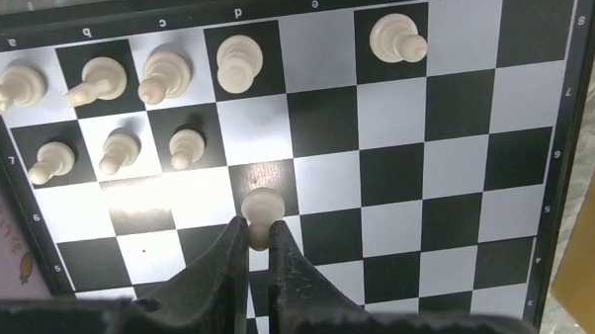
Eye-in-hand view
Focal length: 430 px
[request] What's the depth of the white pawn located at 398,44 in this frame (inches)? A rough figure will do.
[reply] 6in
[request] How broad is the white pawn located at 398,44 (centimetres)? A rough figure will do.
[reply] 2cm
